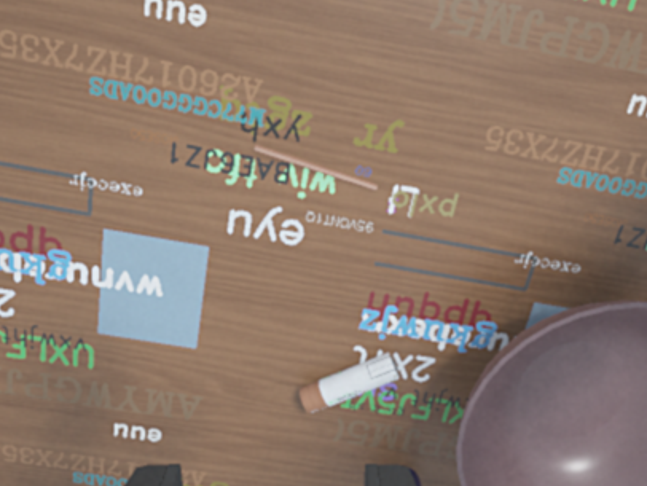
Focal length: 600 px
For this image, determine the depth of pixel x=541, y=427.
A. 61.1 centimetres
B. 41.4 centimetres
B. 41.4 centimetres
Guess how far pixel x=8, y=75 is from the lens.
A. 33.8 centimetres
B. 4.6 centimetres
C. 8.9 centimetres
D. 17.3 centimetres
A. 33.8 centimetres
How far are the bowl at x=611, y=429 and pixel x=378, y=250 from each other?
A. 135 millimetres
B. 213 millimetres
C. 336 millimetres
B. 213 millimetres
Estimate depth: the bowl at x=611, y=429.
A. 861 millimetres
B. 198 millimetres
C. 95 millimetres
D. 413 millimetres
D. 413 millimetres
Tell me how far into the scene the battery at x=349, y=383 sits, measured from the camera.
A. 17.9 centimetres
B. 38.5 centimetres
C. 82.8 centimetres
B. 38.5 centimetres
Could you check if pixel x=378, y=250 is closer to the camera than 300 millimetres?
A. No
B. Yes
A. No
